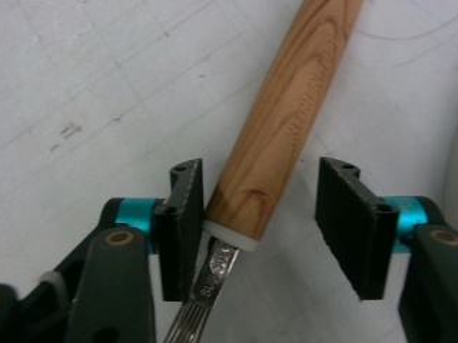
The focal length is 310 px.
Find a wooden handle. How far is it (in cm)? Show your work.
Pixel: (276, 129)
Edge pixels: (258, 98), (312, 123)
Size in the image = √((312 − 258)² + (123 − 98)²) = 60 px
True size ≈ 1.8 cm
Distance = focal length × true size / size in the image = 310 × 1.8 / 60 = 9.3 cm
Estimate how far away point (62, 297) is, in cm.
6.2
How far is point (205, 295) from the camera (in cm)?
8.5
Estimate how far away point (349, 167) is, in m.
0.083
